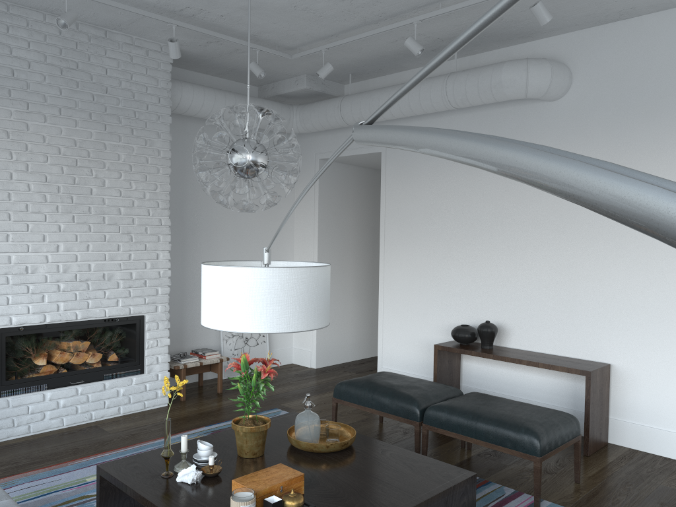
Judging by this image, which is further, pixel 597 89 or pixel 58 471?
pixel 597 89

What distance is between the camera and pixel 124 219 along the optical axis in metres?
4.93

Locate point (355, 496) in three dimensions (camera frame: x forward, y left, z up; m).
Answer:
(2.61, -0.08, -1.08)

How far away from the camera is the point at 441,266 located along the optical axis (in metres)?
5.59

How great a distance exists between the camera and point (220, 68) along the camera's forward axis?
19.4 feet

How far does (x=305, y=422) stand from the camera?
3.16m

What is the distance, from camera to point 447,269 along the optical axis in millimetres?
5547

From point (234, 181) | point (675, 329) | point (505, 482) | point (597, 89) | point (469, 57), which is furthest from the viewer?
point (469, 57)

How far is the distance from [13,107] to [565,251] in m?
4.38

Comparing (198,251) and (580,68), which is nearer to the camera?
(580,68)

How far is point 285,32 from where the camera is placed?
4802mm

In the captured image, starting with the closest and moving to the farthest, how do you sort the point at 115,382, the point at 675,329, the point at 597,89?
the point at 675,329 < the point at 597,89 < the point at 115,382

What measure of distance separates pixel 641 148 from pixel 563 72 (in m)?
0.85

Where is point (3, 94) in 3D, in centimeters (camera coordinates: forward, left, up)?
(425, 243, 116)

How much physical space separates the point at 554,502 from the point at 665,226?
12.2ft

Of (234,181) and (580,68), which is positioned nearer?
(234,181)

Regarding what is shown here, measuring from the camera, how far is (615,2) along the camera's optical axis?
4.09 m

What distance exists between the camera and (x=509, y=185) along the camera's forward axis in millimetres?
5084

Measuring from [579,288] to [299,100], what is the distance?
12.1ft

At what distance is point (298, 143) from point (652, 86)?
2912mm

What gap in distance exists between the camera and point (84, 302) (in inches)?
186

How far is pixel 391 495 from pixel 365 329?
4.83m

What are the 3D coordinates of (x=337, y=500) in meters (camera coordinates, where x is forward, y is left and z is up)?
(2.57, 0.00, -1.08)
